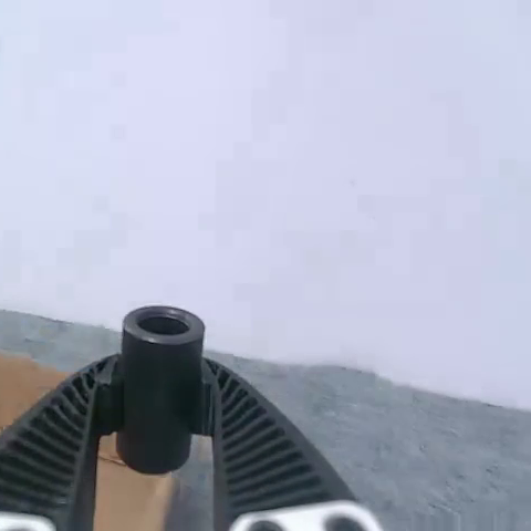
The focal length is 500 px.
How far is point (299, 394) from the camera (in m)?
0.356
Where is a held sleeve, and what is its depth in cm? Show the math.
Pixel: (162, 386)
Edges: (123, 387), (201, 393)
Span in the image = √((201 - 123)² + (393 - 387)²) = 78 px
Physical span ≈ 1.8 cm
Distance = focal length × physical span / span in the image = 500 × 1.8 / 78 = 11.5 cm
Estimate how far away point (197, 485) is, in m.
0.253
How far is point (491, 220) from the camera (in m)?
0.357
